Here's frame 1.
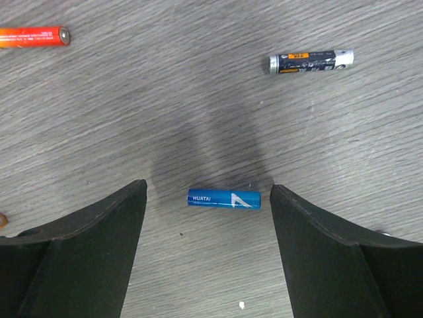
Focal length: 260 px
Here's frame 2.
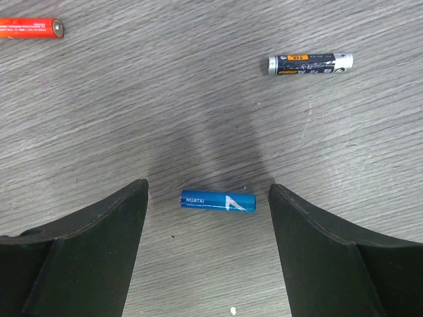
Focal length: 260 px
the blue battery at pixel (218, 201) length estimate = 1.7 in
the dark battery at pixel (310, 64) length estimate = 1.7 in
